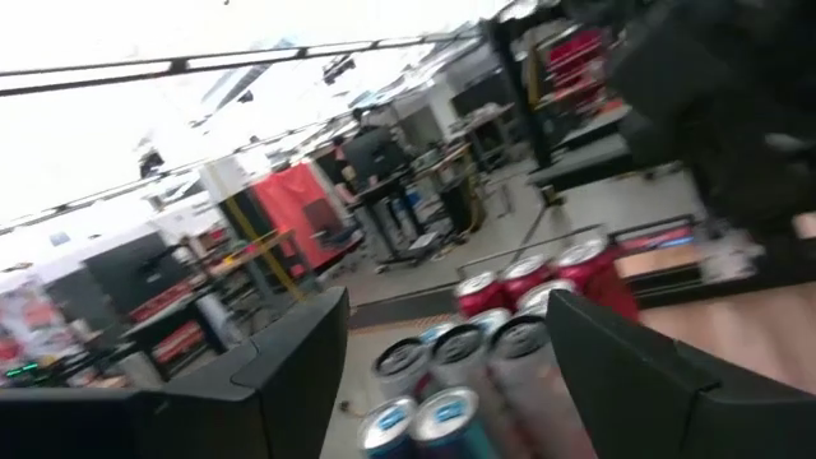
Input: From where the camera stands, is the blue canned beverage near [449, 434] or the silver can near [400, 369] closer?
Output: The blue canned beverage.
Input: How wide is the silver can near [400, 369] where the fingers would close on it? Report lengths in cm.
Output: 4.9 cm.
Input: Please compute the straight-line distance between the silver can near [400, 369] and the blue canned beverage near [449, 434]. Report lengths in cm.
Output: 8.6 cm.
